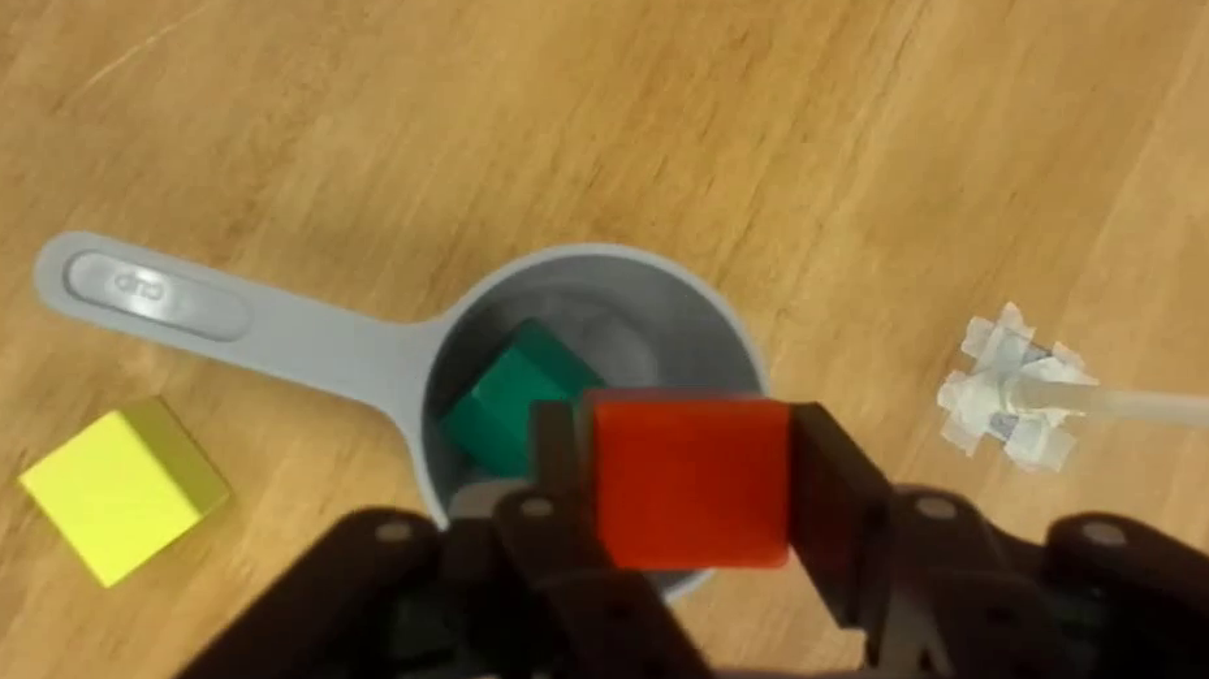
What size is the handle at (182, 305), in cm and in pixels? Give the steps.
True span: about 8.7 cm
Edge pixels: (36, 262), (424, 378)
Span in the image = sqrt((424 - 36)^2 + (378 - 262)^2) = 405 px
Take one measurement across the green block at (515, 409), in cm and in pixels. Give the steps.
True span: about 3.7 cm
Edge pixels: (474, 459), (566, 348)
Span in the image = sqrt((566 - 474)^2 + (459 - 348)^2) = 144 px
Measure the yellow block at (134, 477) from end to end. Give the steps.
True span: about 3.8 cm
Edge pixels: (63, 534), (188, 435)
Span in the image = sqrt((188 - 63)^2 + (534 - 435)^2) = 159 px
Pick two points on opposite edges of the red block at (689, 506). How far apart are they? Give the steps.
True span: about 2.8 cm
Edge pixels: (689, 398), (689, 569)
Span in the image = 569 - 398 = 171 px
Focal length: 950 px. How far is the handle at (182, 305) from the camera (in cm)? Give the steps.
Depth = focal length * true span / span in the image = 950 * 8.7 / 405 = 20.4 cm
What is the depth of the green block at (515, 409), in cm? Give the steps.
Depth = focal length * true span / span in the image = 950 * 3.7 / 144 = 24.4 cm
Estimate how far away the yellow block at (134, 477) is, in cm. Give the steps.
Depth = focal length * true span / span in the image = 950 * 3.8 / 159 = 22.7 cm
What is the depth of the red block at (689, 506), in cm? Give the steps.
Depth = focal length * true span / span in the image = 950 * 2.8 / 171 = 15.6 cm
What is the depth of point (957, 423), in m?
0.30
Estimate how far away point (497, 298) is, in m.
0.23
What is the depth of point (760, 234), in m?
0.29
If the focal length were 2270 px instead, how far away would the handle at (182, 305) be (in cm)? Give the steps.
Depth = focal length * true span / span in the image = 2270 * 8.7 / 405 = 48.8 cm
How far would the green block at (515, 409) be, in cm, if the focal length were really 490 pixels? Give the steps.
Depth = focal length * true span / span in the image = 490 * 3.7 / 144 = 12.6 cm
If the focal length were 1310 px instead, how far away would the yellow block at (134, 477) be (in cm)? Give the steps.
Depth = focal length * true span / span in the image = 1310 * 3.8 / 159 = 31.3 cm
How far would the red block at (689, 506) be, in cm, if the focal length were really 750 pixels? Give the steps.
Depth = focal length * true span / span in the image = 750 * 2.8 / 171 = 12.3 cm
